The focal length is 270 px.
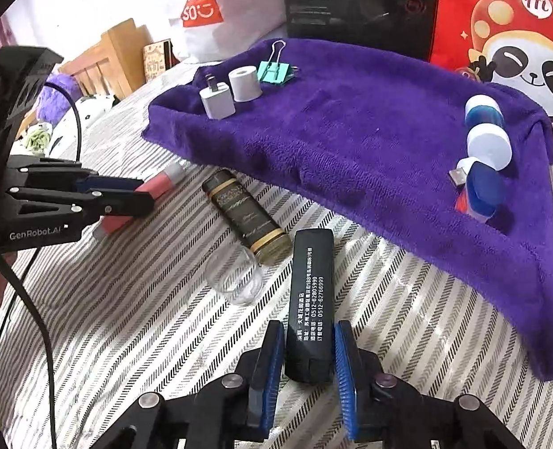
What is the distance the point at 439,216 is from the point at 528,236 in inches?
2.46

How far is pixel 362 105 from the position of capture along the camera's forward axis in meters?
0.23

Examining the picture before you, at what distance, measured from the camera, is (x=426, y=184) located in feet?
0.52

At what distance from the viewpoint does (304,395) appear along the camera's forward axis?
0.10 meters

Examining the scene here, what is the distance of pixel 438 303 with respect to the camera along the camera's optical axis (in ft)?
0.38

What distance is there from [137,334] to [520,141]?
0.33m

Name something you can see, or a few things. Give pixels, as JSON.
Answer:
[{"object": "wooden headboard", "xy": [103, 59]}]

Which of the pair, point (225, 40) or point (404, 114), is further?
point (225, 40)

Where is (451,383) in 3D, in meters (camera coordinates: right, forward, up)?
(0.080, 0.091, -0.072)

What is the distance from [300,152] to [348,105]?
0.400 feet

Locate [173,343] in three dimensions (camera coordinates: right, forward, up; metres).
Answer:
(-0.057, 0.129, -0.061)

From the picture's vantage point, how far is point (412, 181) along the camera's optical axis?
16.2 centimetres

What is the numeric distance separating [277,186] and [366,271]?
0.08 metres

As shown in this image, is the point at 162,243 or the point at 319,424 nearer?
the point at 319,424

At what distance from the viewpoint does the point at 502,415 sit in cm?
7.2

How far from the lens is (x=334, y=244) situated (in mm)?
149

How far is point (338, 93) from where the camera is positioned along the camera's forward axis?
0.809 ft

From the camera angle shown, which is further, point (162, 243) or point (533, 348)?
point (162, 243)
